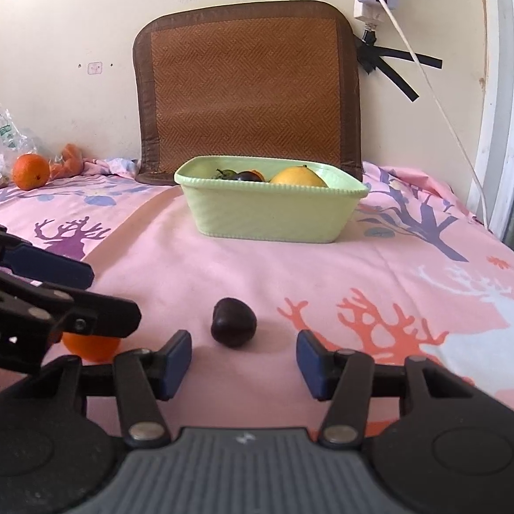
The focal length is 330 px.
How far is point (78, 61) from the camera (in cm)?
51.3
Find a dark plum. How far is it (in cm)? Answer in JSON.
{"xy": [233, 322], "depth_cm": 16.1}
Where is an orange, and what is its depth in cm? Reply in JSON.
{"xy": [30, 171], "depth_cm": 43.1}
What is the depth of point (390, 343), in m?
0.171
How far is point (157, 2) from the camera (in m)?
0.452
